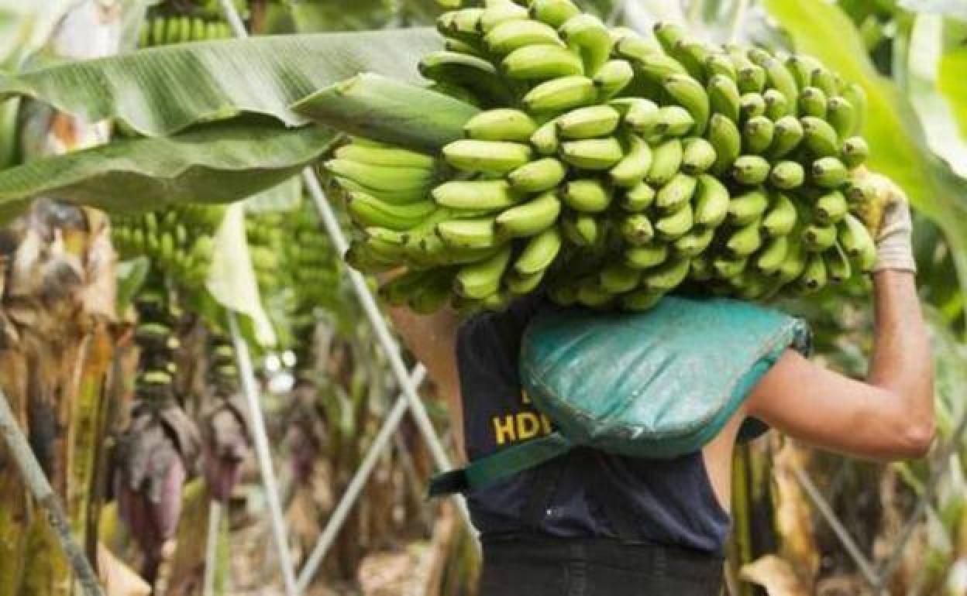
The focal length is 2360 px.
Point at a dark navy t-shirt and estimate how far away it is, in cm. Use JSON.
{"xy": [584, 470], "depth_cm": 338.0}
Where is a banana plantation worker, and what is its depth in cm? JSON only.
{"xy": [679, 488], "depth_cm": 337.0}
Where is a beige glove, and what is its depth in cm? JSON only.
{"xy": [892, 226], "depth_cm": 358.7}
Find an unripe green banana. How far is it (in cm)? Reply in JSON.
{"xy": [486, 155], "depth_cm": 309.2}
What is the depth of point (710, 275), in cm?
334.4
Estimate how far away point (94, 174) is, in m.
3.68
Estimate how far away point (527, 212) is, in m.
3.10
